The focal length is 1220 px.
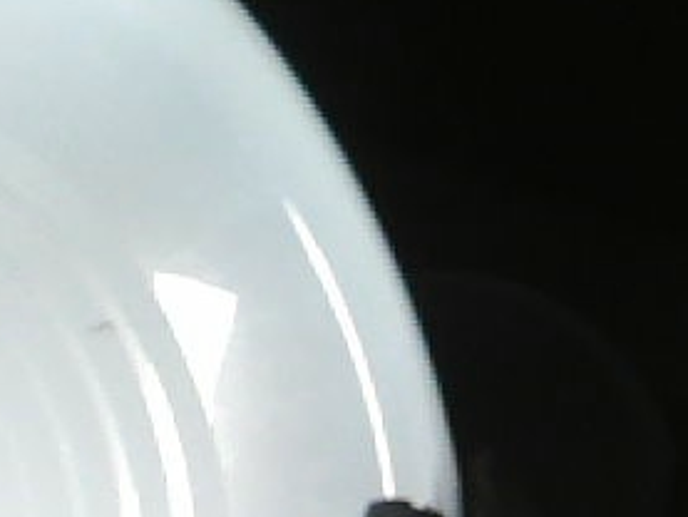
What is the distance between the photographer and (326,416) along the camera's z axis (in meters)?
0.131

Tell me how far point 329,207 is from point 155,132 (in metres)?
0.023

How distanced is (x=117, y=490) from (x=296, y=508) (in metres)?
0.023

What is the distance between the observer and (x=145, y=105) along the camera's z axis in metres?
0.138

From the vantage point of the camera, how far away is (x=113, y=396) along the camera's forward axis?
143 mm

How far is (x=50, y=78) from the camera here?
14.2 cm

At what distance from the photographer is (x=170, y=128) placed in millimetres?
137

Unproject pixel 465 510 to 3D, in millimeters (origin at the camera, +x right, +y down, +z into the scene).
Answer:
(11, 22, 107)

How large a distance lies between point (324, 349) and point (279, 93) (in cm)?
2.7

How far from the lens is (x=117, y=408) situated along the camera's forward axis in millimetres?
142

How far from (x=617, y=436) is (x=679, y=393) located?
0.018 m

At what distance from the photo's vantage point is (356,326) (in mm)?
128

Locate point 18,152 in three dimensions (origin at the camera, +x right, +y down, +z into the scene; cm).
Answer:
(-3.8, -1.2, 14.6)

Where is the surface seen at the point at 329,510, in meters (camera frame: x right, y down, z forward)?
(-0.002, 0.027, 0.130)

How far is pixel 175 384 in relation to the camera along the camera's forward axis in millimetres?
140

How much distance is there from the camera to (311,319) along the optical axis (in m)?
0.131
